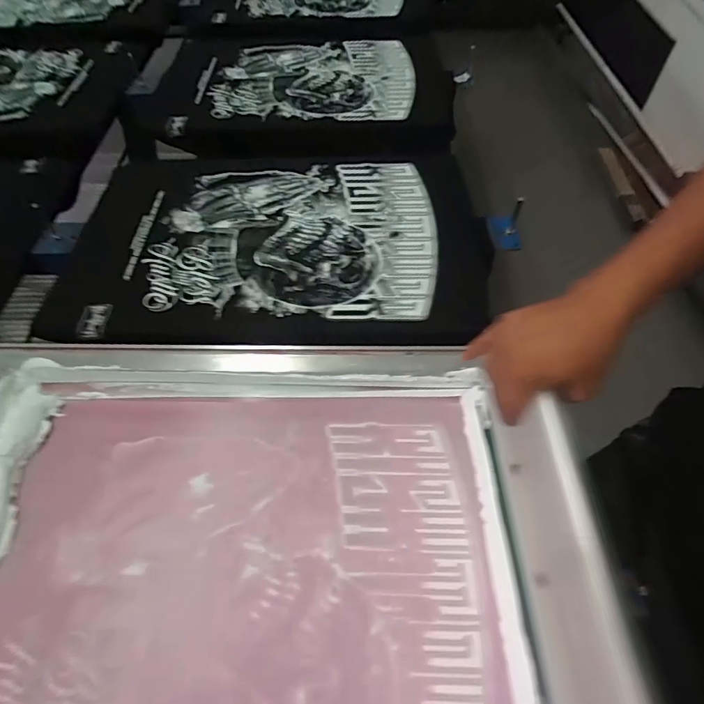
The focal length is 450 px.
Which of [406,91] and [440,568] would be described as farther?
[406,91]

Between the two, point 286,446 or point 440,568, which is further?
point 286,446

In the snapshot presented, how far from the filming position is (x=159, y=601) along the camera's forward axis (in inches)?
16.51

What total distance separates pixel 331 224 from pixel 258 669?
58.1cm

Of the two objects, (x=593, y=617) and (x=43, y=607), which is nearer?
(x=593, y=617)

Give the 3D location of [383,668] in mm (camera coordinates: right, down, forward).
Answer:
(28, 278, 390)

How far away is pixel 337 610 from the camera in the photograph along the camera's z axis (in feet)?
1.362

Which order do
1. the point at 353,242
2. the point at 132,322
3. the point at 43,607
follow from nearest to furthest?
the point at 43,607 → the point at 132,322 → the point at 353,242

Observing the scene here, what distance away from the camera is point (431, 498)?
0.473m

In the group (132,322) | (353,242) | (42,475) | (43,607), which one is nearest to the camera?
(43,607)

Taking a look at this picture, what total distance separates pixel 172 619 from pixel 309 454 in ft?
0.649

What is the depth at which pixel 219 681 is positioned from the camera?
38.3 cm

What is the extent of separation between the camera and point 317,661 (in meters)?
0.393

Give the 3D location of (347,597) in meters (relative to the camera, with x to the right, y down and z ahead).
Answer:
(-0.004, 0.232, 0.421)

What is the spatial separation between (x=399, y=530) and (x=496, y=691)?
0.150 metres

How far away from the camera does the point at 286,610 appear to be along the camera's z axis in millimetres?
415

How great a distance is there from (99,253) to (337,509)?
1.825 feet

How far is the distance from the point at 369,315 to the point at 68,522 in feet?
1.373

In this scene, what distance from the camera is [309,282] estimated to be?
647mm

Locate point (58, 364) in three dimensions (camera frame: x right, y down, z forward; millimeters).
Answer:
(-357, 16, 543)

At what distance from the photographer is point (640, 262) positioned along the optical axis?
366mm

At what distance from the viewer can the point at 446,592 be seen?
1.385ft

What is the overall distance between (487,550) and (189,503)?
1.018ft
